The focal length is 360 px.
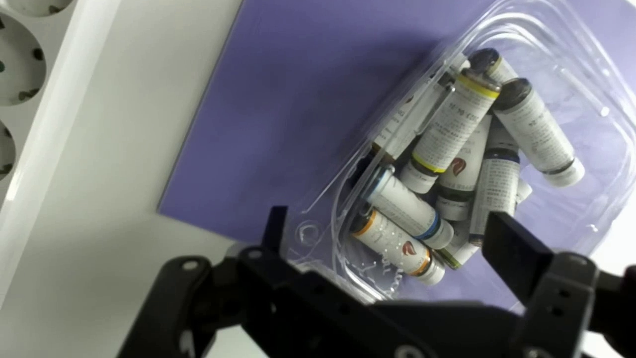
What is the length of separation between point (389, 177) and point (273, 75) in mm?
95

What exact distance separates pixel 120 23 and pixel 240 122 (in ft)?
0.270

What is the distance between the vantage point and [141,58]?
20.6 centimetres

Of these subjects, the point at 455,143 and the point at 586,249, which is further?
the point at 586,249

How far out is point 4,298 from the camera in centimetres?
23.2

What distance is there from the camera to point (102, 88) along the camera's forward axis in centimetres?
20.7

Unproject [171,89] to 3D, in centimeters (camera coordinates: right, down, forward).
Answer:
(-8.7, -5.3, 21.3)

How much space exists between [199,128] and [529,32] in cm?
22.4

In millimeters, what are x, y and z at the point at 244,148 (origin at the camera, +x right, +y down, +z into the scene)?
(-48, -20, 230)

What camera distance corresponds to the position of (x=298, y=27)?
0.215 meters

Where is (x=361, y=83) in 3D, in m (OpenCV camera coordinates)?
(0.026, -0.062, 0.231)

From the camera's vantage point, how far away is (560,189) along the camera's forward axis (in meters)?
0.283

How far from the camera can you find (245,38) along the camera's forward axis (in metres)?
0.212

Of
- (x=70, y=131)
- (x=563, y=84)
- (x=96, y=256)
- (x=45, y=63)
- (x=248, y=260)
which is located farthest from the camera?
(x=563, y=84)

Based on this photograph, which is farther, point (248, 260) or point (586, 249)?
point (586, 249)

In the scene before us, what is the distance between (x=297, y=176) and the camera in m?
0.242

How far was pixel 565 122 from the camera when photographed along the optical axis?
266 mm

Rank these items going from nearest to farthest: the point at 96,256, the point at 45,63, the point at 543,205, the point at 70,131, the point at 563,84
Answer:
the point at 45,63
the point at 70,131
the point at 96,256
the point at 563,84
the point at 543,205

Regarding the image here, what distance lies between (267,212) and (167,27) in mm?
125

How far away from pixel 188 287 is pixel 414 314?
0.196 feet

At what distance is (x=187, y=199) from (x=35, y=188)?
79 mm

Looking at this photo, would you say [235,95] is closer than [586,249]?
Yes

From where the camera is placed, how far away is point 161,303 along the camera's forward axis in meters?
0.092
